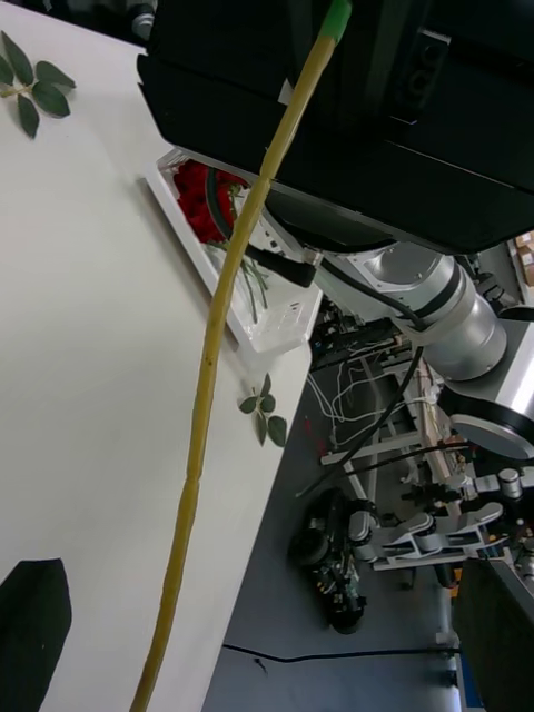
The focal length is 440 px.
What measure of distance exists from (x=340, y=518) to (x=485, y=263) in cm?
338.0

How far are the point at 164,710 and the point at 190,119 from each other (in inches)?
18.95

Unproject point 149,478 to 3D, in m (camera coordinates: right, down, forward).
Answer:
(-0.124, 0.133, 0.470)

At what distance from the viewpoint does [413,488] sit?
226.4 centimetres

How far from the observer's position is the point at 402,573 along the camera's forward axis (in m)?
3.81

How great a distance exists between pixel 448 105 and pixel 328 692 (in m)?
2.73

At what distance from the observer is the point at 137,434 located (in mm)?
476

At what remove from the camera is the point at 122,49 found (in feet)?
2.34

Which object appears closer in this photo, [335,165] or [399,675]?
[335,165]

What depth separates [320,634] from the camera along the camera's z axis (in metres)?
2.28

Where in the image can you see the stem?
(208, 367)

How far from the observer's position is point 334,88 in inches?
4.07

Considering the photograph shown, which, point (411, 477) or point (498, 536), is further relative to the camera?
point (411, 477)

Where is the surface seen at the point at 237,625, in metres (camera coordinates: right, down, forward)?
(-0.109, 1.083, 1.734)

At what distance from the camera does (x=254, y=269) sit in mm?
885

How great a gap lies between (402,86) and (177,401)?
0.49m

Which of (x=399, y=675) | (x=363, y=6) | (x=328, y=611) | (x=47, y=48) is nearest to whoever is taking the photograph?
(x=363, y=6)

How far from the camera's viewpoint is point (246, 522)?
60.8 centimetres
